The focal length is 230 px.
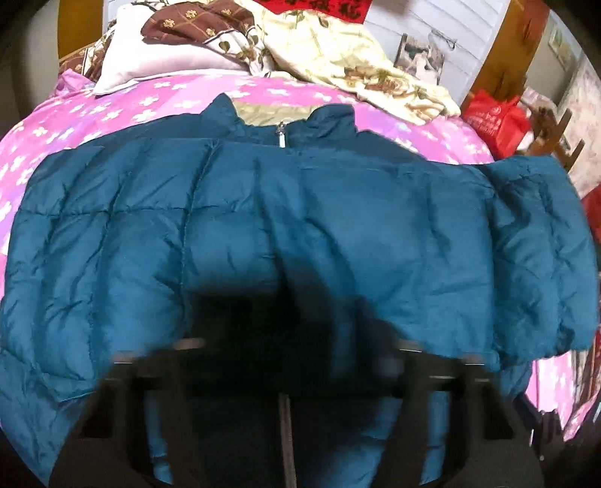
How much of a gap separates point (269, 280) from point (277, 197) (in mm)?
53

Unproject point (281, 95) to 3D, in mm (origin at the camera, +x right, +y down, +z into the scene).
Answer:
(-30, -281, 364)

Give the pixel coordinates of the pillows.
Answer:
[158,64]

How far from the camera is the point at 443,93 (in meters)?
0.62

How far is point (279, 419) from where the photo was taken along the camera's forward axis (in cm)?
10.0

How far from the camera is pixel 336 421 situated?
101 millimetres

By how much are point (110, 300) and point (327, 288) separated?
0.400 ft

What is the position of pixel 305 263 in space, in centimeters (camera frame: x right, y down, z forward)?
(0.4, 0.9, 12.2)

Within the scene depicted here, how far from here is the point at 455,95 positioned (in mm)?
808

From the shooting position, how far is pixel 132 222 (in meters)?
0.12

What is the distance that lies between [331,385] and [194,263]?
0.312 ft

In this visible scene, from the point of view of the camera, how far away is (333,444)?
0.311 ft

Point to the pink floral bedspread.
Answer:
[113,101]

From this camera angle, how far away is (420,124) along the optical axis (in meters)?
0.46

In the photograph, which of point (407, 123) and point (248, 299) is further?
point (407, 123)

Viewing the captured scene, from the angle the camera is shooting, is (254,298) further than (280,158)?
No

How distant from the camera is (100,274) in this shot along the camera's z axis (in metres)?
0.10

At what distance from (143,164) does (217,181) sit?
0.227 feet
